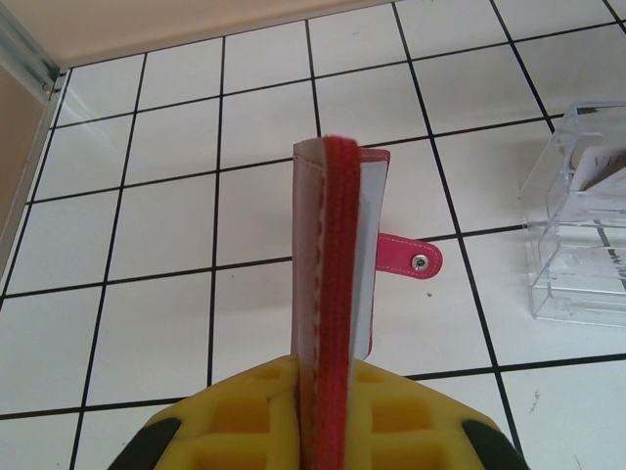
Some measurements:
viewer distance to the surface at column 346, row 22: 0.433 m
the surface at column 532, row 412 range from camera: 0.240 m
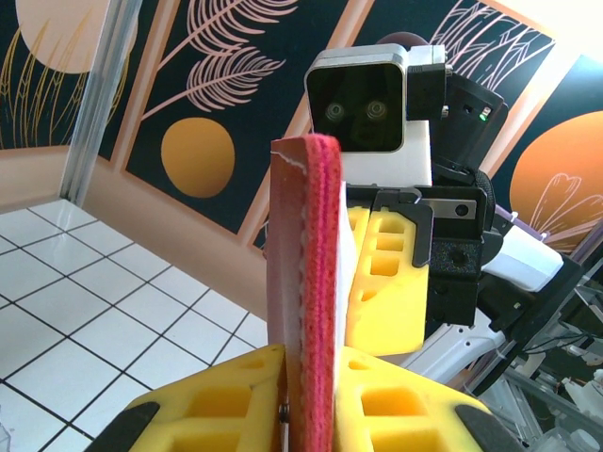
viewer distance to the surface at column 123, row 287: 0.697 m
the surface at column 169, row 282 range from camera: 0.773 m
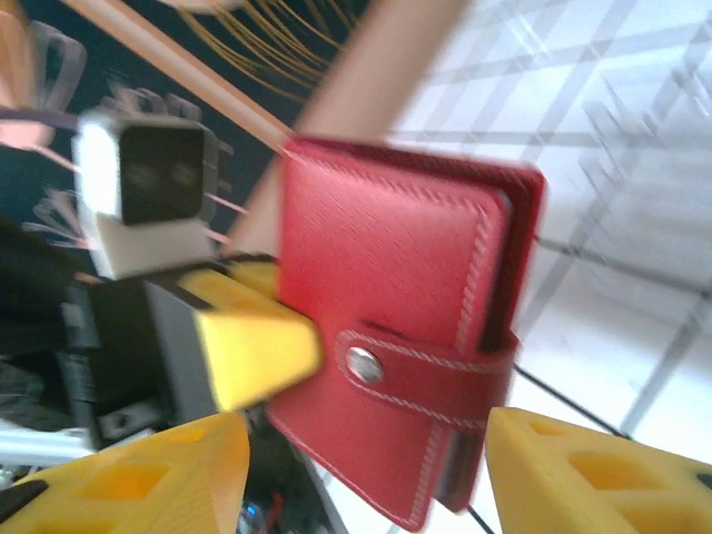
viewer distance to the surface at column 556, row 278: 0.339 m
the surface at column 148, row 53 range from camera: 0.595 m
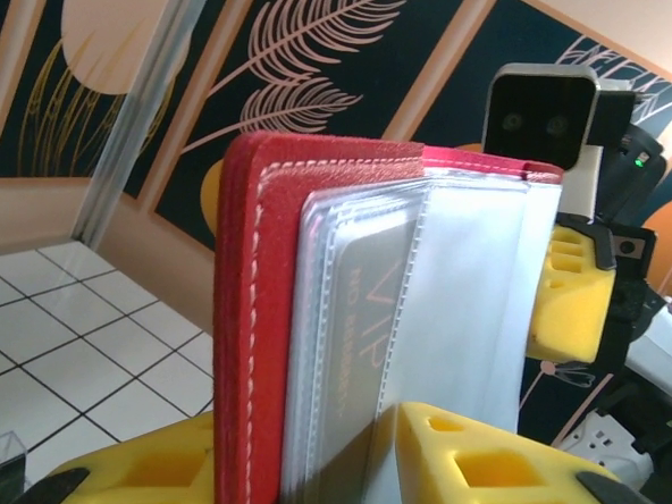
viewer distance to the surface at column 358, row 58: 0.733 m
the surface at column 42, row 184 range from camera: 0.730 m
